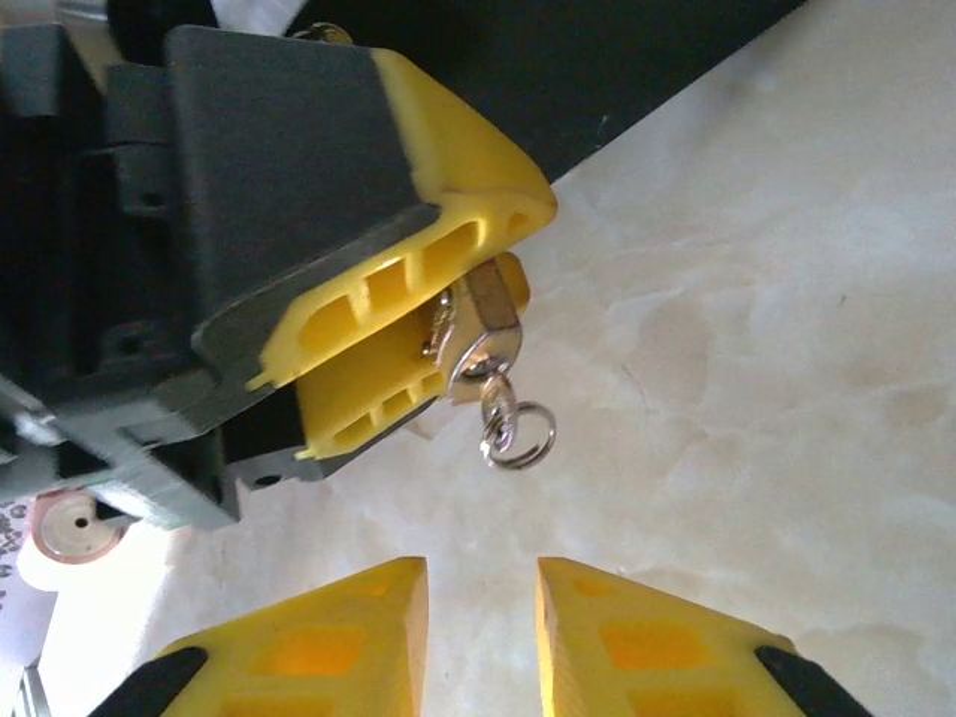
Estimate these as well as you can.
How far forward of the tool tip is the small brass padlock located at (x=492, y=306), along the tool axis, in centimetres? 3.1 centimetres or so.
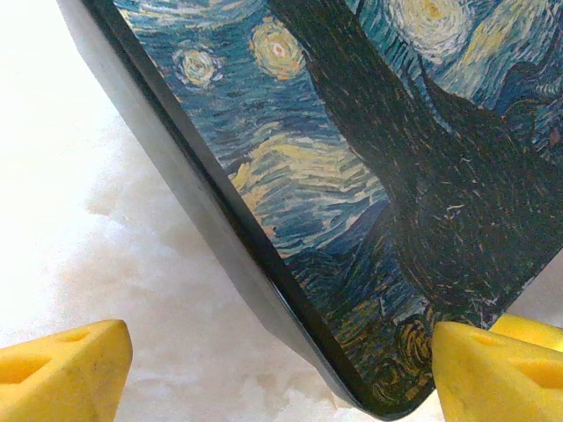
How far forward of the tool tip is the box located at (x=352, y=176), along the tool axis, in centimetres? 1.7 centimetres or so.
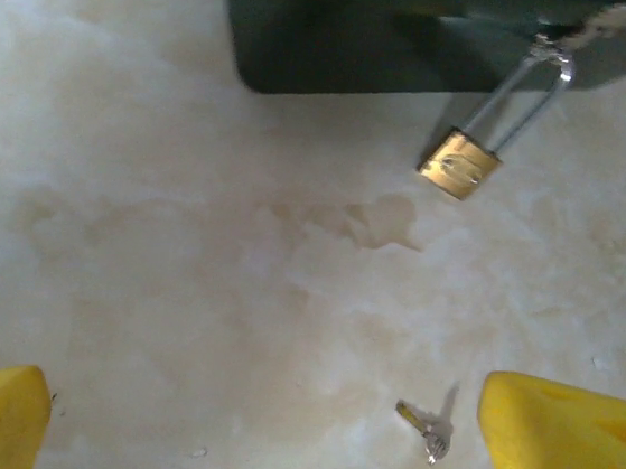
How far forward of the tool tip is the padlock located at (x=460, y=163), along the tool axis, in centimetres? 12.8 centimetres or so.
